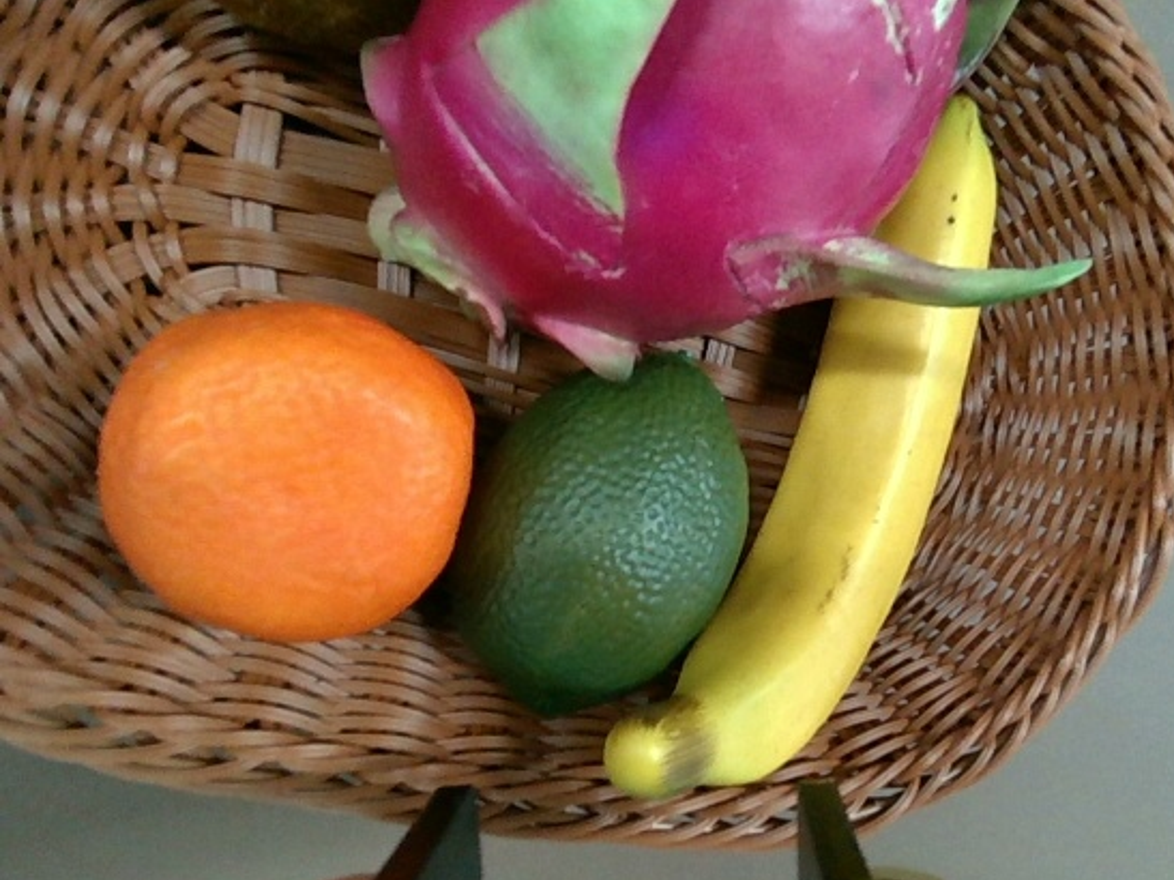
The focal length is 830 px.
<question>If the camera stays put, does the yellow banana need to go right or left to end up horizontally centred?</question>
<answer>Left</answer>
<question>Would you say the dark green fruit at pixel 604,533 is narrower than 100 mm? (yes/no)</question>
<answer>Yes</answer>
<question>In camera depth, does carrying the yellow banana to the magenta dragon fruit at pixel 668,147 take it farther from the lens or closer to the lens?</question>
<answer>Closer</answer>
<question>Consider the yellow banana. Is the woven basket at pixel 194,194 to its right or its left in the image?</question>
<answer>Left</answer>
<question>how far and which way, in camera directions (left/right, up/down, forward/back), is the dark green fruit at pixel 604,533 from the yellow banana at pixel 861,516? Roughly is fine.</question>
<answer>Left by 61 mm, then down by 4 mm, then back by 38 mm</answer>
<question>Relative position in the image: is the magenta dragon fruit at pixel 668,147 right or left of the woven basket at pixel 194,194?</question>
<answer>Right</answer>
